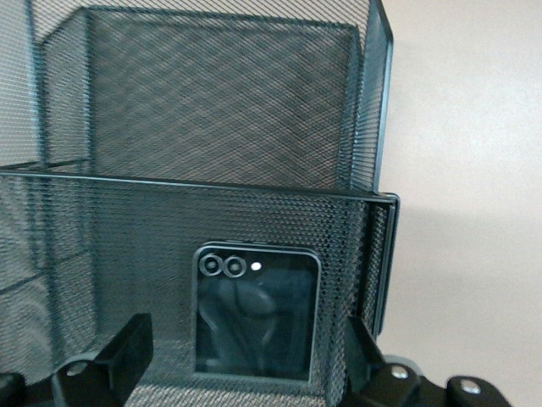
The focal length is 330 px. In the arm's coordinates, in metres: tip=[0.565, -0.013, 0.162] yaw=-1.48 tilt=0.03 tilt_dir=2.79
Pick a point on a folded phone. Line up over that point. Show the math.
Folded phone: at (256, 313)
Spot straight below the gripper: (254, 303)
Offset right in the picture ≈ 0.000 m
Offset up in the picture ≈ -0.006 m
Picture right, in the arm's axes = (cos(yaw), sin(yaw)) = (cos(-1.48), sin(-1.48)) = (0.091, -0.996)
Picture up, in the arm's axes = (-sin(yaw), cos(yaw)) = (0.996, 0.091)
Move = offset right * picture right + offset up * picture up = 0.000 * (0.091, -0.996) + (-0.006) * (0.996, 0.091) = (-0.006, -0.001) m
New position = tip + move = (0.565, -0.013) + (-0.006, -0.001) = (0.559, -0.014) m
Length of the move = sqrt((-0.006)^2 + (-0.001)^2) = 0.006 m
Lined up to begin with (within 0.02 m)? 0.006 < 0.02, so yes
